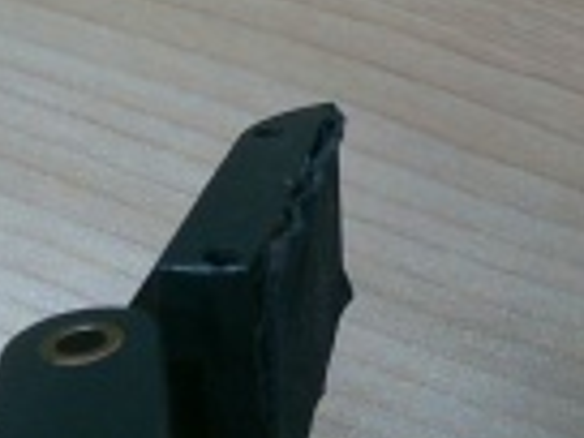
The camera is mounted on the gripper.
How far back from the lens is point column 349, row 182? Measure in centimeters. Round it.

16

Is it point column 517, row 371 or point column 79, row 135 that's closer to the camera?

point column 517, row 371

Find out if point column 375, row 203 is farther than 37cm from the camera

no

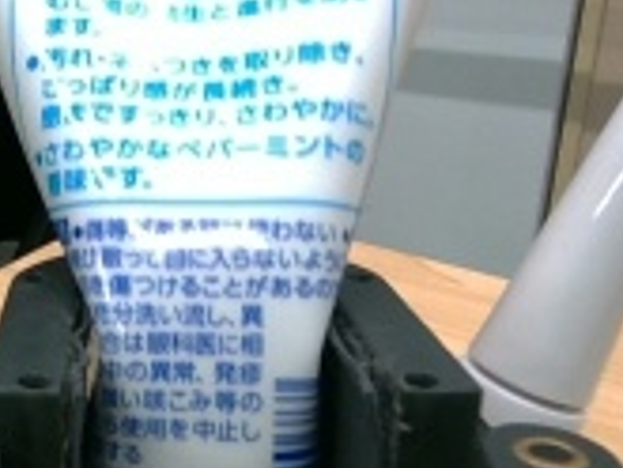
How far back from the lens is point column 137, row 284? Measure in centimeters. Round it.

8

Is it point column 504, row 16 or point column 383, row 451 that's closer to the camera?

point column 383, row 451

Find out if point column 579, row 1 is farther than 200cm from the camera

no

